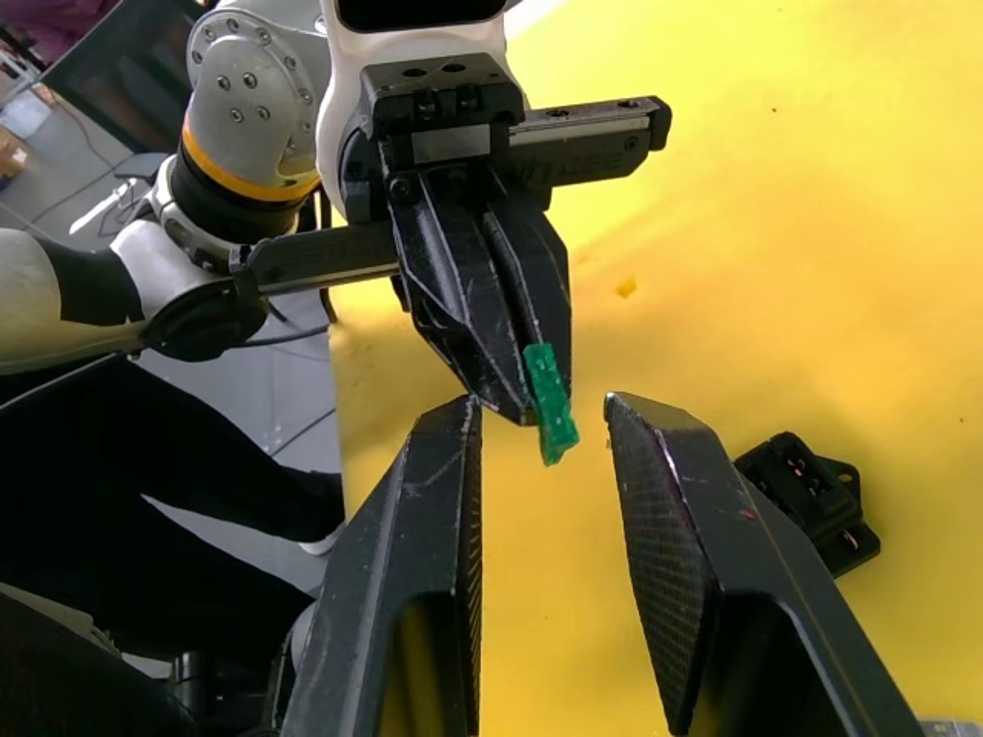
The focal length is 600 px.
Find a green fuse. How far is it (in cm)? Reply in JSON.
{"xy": [549, 409], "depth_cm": 9.9}
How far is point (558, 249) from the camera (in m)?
0.132
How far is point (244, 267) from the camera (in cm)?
15.8
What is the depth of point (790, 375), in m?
0.242
